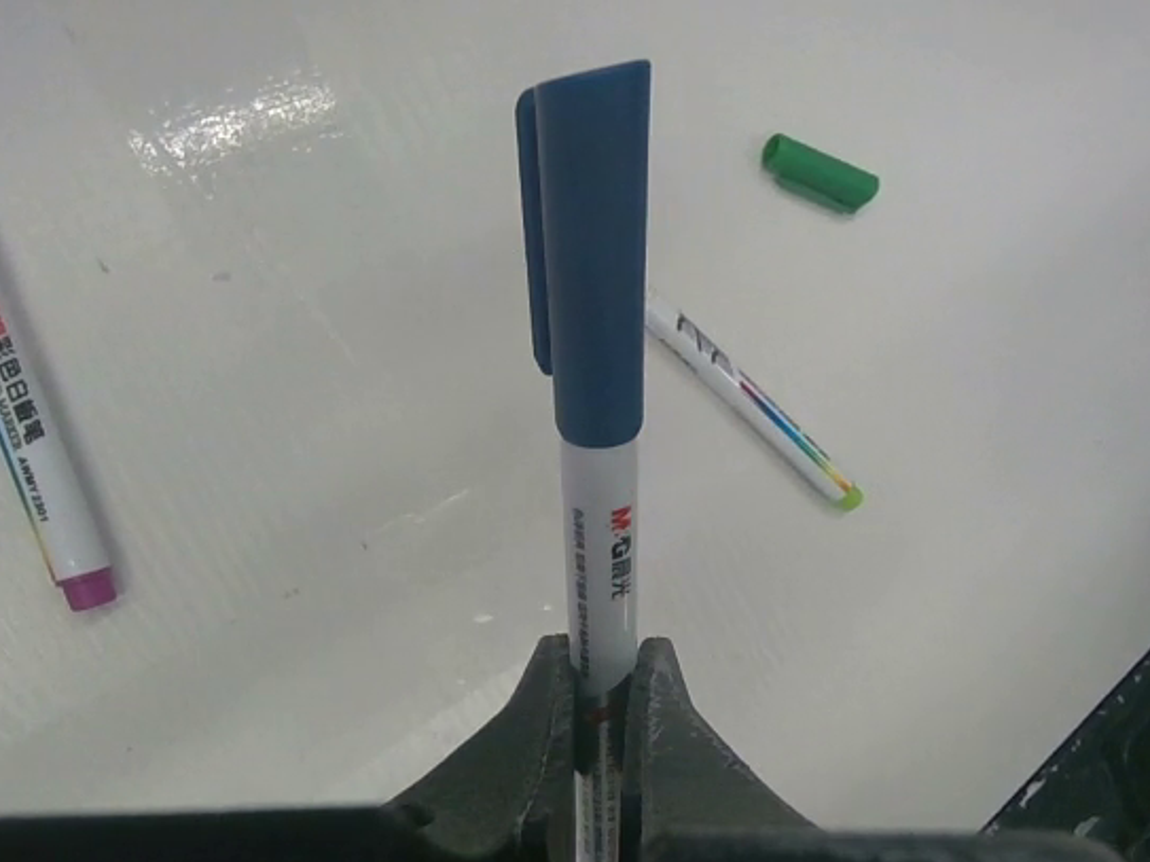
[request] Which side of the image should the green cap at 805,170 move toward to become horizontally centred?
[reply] left
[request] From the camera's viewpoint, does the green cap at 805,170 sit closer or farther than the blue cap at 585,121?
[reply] farther
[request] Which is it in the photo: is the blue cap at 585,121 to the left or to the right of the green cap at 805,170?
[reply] left
